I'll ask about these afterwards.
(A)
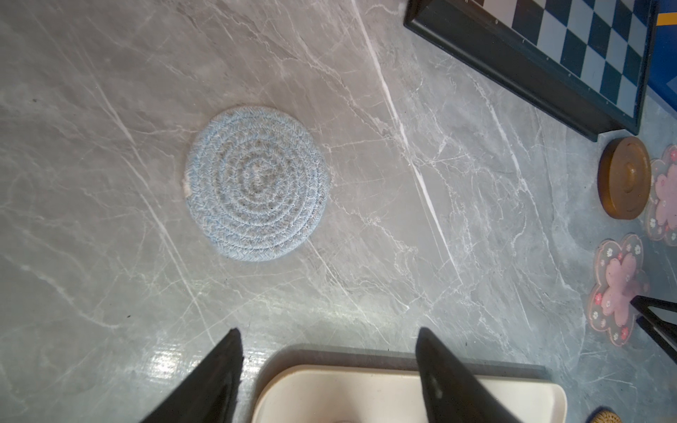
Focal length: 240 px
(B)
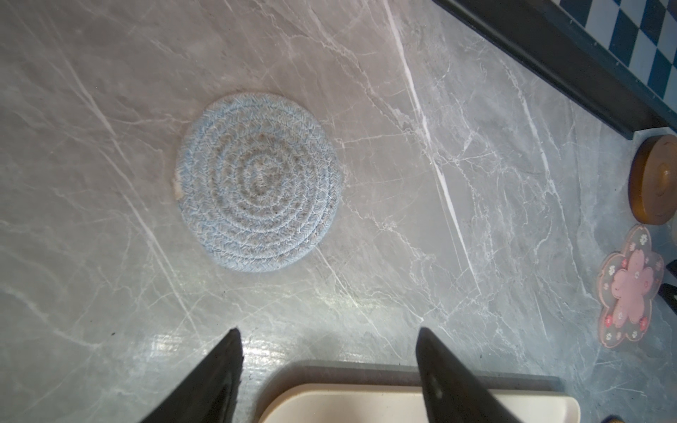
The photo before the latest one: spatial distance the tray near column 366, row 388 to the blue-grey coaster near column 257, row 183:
19.5 cm
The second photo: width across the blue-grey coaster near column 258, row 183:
10.3 cm
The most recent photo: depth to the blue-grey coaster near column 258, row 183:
15.4 cm
